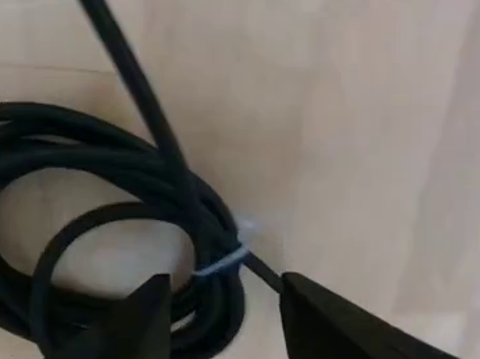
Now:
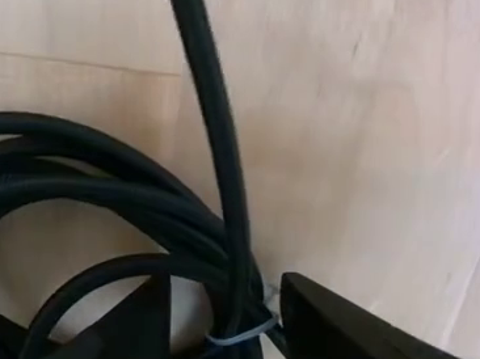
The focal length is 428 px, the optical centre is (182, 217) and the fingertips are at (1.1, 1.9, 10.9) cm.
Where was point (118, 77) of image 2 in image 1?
[89, 78]
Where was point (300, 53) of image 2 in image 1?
[240, 47]
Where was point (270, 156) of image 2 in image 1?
[225, 135]
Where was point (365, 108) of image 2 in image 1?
[303, 90]
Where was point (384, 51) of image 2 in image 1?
[314, 43]
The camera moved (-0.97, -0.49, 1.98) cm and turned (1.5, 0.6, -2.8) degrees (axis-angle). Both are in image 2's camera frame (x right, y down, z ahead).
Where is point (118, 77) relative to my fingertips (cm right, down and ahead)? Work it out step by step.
Match in image 1: (89, 78)
Lens distortion: small
Without the rotation = (89, 78) rotated by (-1.5, -0.6, 2.8) degrees = (92, 86)
Shift in x = 92 − 118 = -26 px
Pixels from centre = 92 − 182 = -90 px
Depth = (focal length × move right − pixels from centre × move ahead) ÷ shift = (428 × (-0.97) − (-90) × 1.98) ÷ (-26) = (-415.16 − (-178.2)) ÷ (-26) = -236.96 ÷ (-26) = 9.1 cm
Right of the camera = (x − centre x) × depth ÷ focal length = (118 − 182) × 9.1 ÷ 428 = -1.4 cm
Down from the camera = (y − centre y) × depth ÷ focal length = (77 − 217) × 9.1 ÷ 428 = -3.0 cm
Offset = (right, down, depth) − fingertips = (-1.4, -3.0, 9.1) − (1.1, 1.9, 10.9) = (-2.5, -4.9, -1.8) cm
If I closed now, would that point be between the fingertips? no
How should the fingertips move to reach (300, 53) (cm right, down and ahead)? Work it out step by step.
Match in image 1: (240, 47)
Lens distortion: small
Without the rotation = (240, 47) rotated by (-1.5, -0.6, 2.8) degrees = (243, 63)
Shift in x = 243 − 300 = -57 px
Pixels from centre = 243 − 182 = 61 px
Depth = (focal length × move right − pixels from centre × move ahead) ÷ shift = (428 × (-0.97) − 61 × 1.98) ÷ (-57) = (-415.16 − 120.78) ÷ (-57) = -535.94 ÷ (-57) = 9.4 cm
Right of the camera = (x − centre x) × depth ÷ focal length = (300 − 182) × 9.4 ÷ 428 = 2.6 cm
Down from the camera = (y − centre y) × depth ÷ focal length = (53 − 217) × 9.4 ÷ 428 = -3.6 cm
Offset = (right, down, depth) − fingertips = (2.6, -3.6, 9.4) − (1.1, 1.9, 10.9) = (1.5, -5.5, -1.5) cm
If I closed now, would that point be between the fingertips? no
